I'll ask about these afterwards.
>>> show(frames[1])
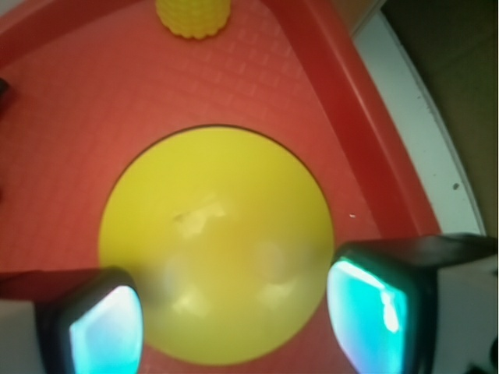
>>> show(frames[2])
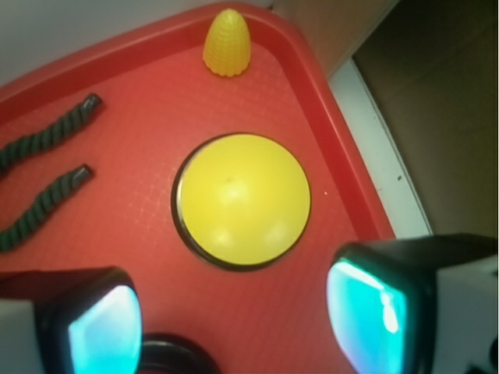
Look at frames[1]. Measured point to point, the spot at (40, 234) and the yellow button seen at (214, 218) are nine centimetres apart.
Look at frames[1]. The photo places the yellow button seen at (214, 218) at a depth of seven centimetres.
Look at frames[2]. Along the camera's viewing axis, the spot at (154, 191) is seventeen centimetres out.
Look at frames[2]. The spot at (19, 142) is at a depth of sixteen centimetres.
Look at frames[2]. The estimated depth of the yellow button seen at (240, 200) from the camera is thirteen centimetres.
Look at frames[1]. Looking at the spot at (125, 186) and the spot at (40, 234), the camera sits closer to the spot at (125, 186).
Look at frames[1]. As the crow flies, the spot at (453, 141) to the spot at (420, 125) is two centimetres.
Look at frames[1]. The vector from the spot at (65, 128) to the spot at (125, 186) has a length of six centimetres.
